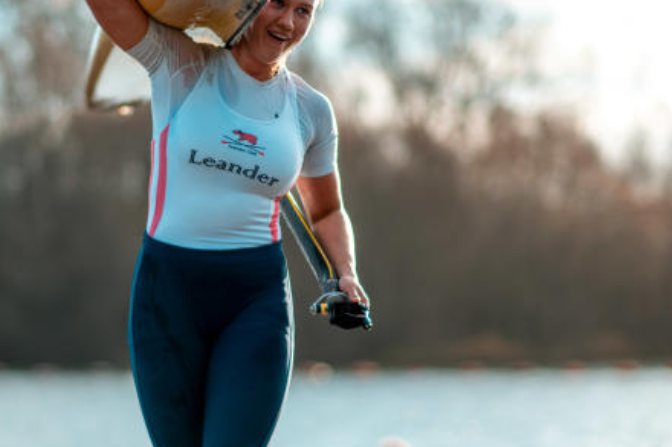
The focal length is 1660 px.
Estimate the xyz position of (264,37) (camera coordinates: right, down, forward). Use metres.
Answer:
(-0.22, -0.58, 5.14)

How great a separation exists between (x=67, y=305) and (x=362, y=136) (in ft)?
52.9

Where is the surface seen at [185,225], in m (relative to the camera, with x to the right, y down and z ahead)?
(-0.45, 0.00, 5.00)

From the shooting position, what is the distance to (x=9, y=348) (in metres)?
78.8

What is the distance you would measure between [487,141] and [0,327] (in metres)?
24.8

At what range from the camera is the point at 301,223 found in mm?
5436

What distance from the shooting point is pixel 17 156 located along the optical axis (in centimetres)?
7567

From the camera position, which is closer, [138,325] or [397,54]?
[138,325]

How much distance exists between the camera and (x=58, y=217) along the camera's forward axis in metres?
77.2

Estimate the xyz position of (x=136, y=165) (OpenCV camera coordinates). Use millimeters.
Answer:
(-9252, -2699, 76839)

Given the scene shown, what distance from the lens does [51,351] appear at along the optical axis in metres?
79.0

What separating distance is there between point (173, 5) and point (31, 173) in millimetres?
72398

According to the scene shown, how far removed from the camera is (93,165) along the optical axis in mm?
76169

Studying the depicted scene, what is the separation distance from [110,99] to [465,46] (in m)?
70.4

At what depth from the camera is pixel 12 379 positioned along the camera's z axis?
256 ft

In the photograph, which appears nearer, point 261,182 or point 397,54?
point 261,182

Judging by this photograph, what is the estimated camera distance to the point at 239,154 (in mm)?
5011

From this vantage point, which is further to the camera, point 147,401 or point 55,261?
point 55,261

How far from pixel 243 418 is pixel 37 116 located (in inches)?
2798

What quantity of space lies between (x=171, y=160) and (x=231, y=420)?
80 centimetres

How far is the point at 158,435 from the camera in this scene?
5.03 m
